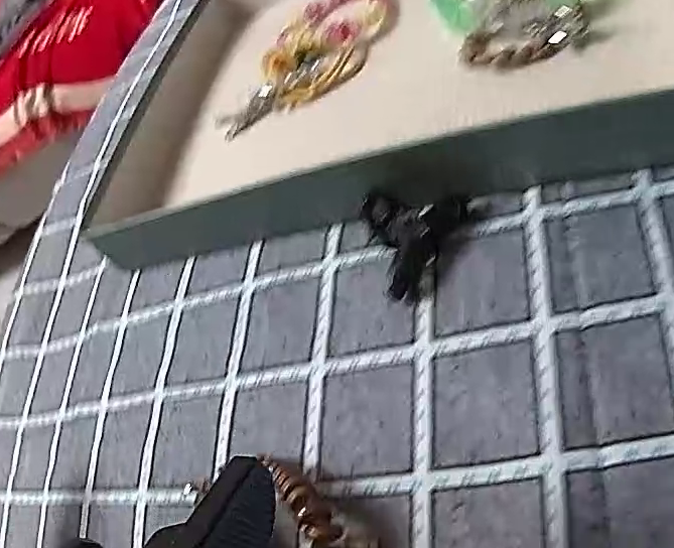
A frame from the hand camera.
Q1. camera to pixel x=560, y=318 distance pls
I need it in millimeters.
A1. 178

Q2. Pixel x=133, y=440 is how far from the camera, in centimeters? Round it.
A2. 25

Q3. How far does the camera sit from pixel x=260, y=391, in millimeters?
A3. 224

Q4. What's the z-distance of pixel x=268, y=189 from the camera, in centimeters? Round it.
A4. 23

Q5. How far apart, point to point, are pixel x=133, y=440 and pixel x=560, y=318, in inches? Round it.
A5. 7

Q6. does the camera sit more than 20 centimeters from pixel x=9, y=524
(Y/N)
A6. Y.

